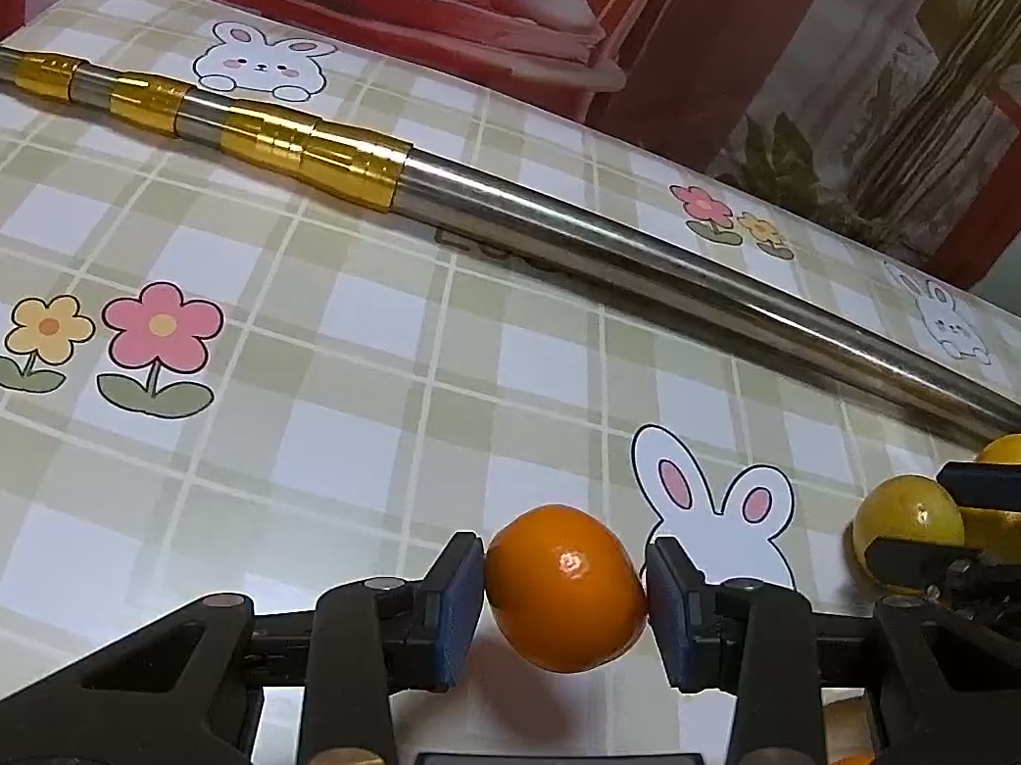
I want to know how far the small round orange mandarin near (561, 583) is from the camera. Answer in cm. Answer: 14.4 centimetres
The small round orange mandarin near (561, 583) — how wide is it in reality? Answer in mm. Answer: 30 millimetres
